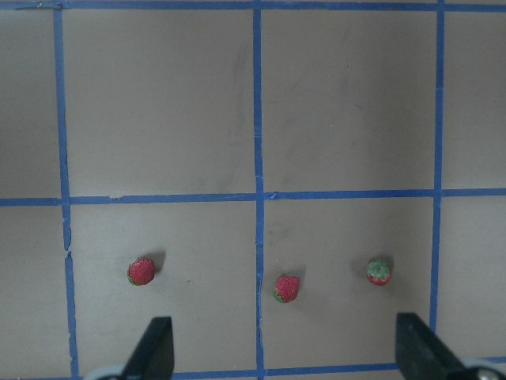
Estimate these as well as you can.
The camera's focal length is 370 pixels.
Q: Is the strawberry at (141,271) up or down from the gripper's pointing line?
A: down
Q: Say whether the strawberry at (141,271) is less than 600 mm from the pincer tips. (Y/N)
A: Y
